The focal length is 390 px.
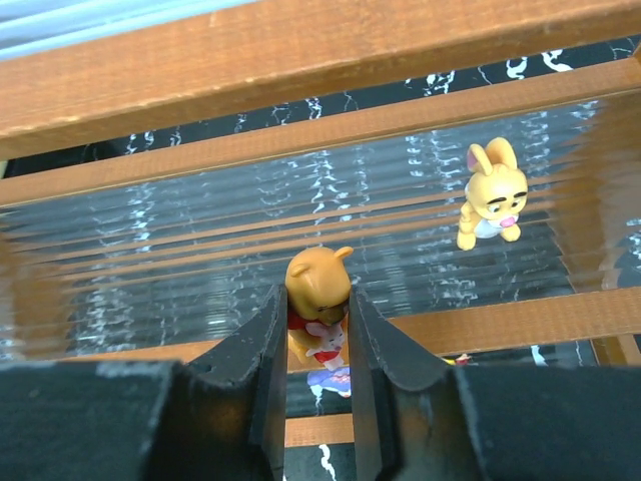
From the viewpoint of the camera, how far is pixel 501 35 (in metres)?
0.070

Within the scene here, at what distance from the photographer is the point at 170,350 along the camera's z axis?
19.8 cm

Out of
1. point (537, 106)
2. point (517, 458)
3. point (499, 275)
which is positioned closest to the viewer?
point (517, 458)

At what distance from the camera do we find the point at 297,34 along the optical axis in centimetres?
7.6

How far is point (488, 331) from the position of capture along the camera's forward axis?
17.7cm

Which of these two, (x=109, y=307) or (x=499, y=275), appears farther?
(x=109, y=307)

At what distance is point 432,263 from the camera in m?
0.350

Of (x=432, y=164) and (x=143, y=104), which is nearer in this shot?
(x=143, y=104)

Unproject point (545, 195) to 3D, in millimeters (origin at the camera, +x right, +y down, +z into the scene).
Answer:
(193, -43, 340)

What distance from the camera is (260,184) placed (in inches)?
16.23

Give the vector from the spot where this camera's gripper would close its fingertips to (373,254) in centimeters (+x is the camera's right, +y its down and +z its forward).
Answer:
(4.7, -1.1, 21.4)

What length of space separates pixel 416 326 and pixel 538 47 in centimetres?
13.3

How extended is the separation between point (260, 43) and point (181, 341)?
13.28 inches

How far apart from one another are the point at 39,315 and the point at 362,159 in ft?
1.113

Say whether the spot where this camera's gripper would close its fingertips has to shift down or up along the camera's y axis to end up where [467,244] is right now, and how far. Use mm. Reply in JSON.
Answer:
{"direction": "up", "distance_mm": 20}

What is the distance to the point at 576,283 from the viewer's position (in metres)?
0.315

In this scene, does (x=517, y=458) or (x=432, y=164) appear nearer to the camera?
(x=517, y=458)

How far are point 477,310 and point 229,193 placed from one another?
301mm

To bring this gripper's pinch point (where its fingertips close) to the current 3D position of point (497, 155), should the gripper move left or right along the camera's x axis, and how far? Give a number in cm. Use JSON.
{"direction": "right", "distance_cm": 7.4}

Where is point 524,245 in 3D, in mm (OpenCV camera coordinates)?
(174, 0, 340)

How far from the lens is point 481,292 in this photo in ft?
1.091

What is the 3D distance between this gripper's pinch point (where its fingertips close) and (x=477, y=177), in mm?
85

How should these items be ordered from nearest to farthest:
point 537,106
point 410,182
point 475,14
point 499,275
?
point 475,14, point 537,106, point 499,275, point 410,182

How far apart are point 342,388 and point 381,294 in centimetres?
10.3

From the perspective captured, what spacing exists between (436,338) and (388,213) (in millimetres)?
208

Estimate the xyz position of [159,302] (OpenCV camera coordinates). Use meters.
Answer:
(-0.161, 0.056, 0.383)

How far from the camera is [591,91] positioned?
0.710 ft
